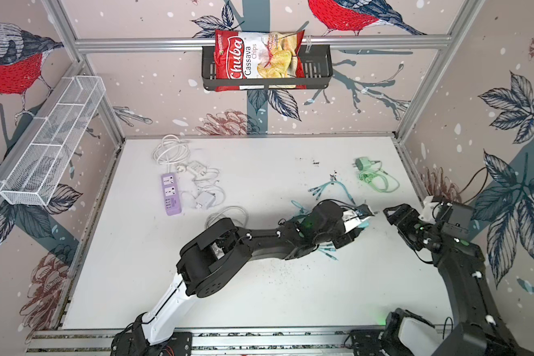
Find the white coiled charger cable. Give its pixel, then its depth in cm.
(175, 151), 119.1 cm
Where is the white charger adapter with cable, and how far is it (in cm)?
(207, 193), 104.8 cm
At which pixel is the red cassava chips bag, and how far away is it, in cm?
(239, 55), 91.1 cm
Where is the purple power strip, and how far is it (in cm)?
(171, 193), 103.0 cm
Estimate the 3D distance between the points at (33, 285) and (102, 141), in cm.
56.4
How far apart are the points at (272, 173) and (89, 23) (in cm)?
79.5
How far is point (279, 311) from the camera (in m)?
0.817
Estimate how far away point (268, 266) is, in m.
0.885
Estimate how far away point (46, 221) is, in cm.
84.4
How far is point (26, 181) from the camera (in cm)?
71.0
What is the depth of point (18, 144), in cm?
72.0
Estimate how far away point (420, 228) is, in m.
0.710
